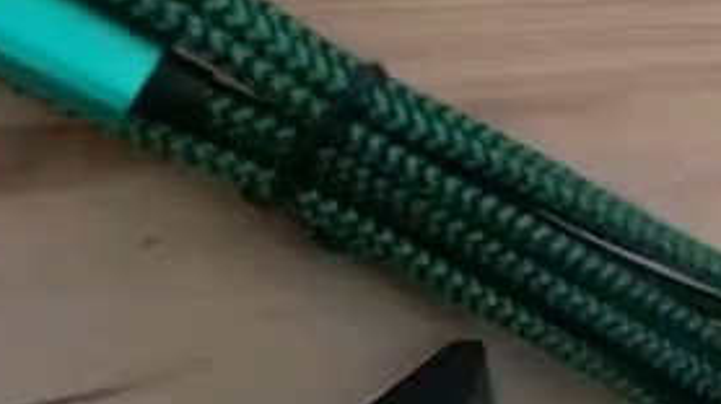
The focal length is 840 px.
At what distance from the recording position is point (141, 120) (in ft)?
0.295

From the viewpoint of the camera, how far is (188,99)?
9.0 centimetres

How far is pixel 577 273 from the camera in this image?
0.319 ft

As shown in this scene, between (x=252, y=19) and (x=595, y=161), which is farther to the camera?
(x=595, y=161)

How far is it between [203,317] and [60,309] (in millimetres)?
14

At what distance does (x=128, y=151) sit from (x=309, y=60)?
2.4 cm

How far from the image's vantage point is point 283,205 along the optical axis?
0.096 metres

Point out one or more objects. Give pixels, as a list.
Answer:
- green braided USB cable (364, 156)

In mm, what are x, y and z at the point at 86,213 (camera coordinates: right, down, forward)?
(-29, 1, 99)

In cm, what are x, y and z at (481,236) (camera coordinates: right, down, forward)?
(1.4, 0.4, 9.6)

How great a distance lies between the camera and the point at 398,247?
97 millimetres

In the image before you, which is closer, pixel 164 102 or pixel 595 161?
pixel 164 102

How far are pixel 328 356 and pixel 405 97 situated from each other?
0.032 metres

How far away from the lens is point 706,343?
0.330ft

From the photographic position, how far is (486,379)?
0.336 ft

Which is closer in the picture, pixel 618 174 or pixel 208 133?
pixel 208 133

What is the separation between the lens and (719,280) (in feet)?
0.326
